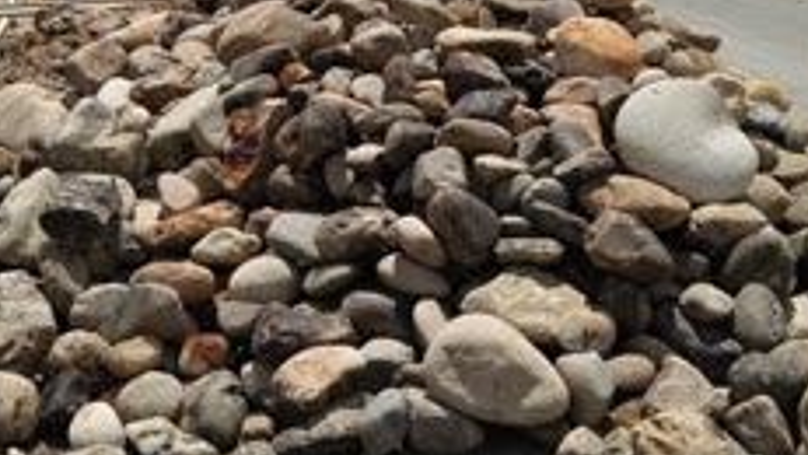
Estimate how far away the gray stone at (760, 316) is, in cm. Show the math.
Edges: (760, 283), (760, 350)
Physical size ≈ 21.0 cm
Size in pixels = 350 − 283 = 67 px
Focal length ≈ 1410 px
Depth = focal length × physical size ÷ size in pixels = 1410 × 21.0 ÷ 67 = 441.9 cm
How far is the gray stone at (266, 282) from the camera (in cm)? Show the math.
Edges: (227, 280), (298, 281)
Physical size ≈ 24.1 cm
Size in pixels = √((298 − 227)² + (281 − 280)²) = 71 px
Depth = focal length × physical size ÷ size in pixels = 1410 × 24.1 ÷ 71 = 478.6 cm
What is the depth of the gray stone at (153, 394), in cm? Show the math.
Edges: (114, 397), (184, 397)
Physical size ≈ 22.3 cm
Size in pixels = 184 − 114 = 70 px
Depth = focal length × physical size ÷ size in pixels = 1410 × 22.3 ÷ 70 = 449.2 cm
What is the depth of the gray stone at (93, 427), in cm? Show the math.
Edges: (67, 429), (125, 429)
Physical size ≈ 18.0 cm
Size in pixels = 125 − 67 = 58 px
Depth = focal length × physical size ÷ size in pixels = 1410 × 18.0 ÷ 58 = 437.6 cm
